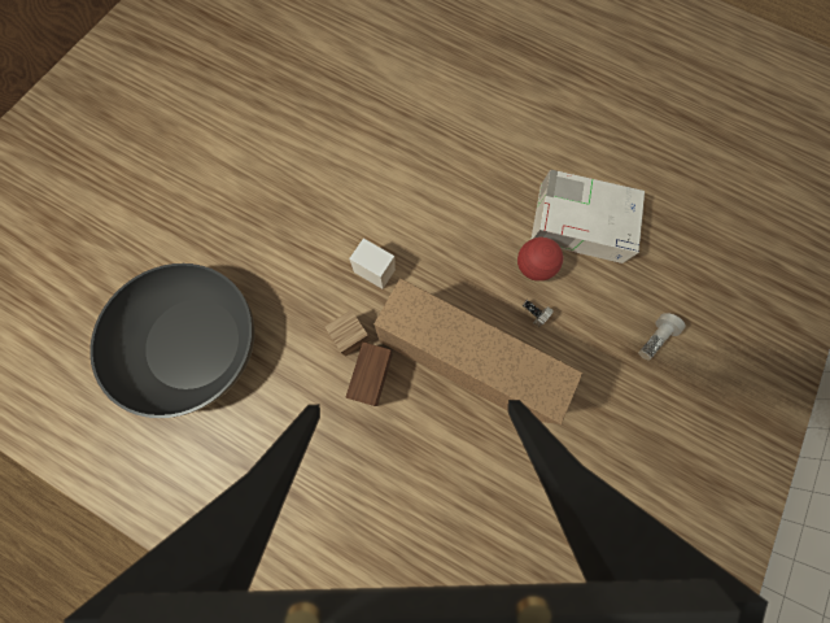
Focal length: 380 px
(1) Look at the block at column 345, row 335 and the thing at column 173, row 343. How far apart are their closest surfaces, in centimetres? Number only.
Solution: 8.2
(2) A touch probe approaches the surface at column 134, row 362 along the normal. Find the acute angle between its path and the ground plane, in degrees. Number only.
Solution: 53
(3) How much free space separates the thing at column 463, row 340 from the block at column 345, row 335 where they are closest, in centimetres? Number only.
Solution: 1.3
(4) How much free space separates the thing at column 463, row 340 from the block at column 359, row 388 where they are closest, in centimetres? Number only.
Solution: 0.7
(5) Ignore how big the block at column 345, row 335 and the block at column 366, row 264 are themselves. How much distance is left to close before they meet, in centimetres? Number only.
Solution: 5.0
